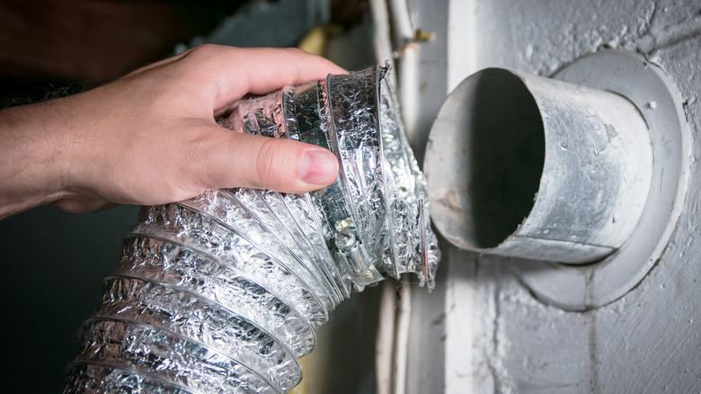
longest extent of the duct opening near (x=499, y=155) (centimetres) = 10.5
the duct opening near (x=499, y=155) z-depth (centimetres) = 35.9
